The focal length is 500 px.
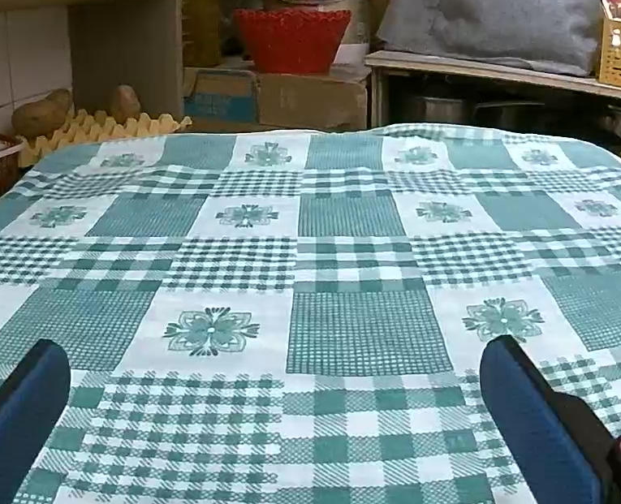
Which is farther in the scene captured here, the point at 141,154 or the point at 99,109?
the point at 99,109

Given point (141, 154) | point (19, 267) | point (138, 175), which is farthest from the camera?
point (141, 154)

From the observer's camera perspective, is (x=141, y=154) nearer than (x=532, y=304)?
No

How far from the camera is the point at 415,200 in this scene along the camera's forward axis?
420mm

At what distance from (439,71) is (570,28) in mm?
310

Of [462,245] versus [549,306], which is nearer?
[549,306]

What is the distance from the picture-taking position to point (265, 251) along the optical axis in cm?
33.7

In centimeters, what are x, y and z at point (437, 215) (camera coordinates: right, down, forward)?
(10.2, -2.8, 39.5)

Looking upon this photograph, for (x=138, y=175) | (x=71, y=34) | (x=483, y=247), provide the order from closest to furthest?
1. (x=483, y=247)
2. (x=138, y=175)
3. (x=71, y=34)

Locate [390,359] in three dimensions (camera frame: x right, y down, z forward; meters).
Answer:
(0.039, 0.052, 0.238)

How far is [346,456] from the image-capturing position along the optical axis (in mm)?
183

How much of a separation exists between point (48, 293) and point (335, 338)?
0.572 ft

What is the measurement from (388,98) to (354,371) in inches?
34.41

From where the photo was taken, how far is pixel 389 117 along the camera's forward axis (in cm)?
103.5

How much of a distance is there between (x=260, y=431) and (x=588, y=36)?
100.0 centimetres

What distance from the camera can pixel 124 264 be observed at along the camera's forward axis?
31.4cm

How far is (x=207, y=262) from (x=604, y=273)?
0.273 meters

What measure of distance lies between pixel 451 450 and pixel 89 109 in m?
0.988

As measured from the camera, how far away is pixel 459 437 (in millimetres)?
191

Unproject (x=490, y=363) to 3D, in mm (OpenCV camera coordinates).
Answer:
(43, 27, 112)

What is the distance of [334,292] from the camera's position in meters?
0.292

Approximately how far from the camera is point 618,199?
0.436 meters

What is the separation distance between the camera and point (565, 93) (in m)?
1.021
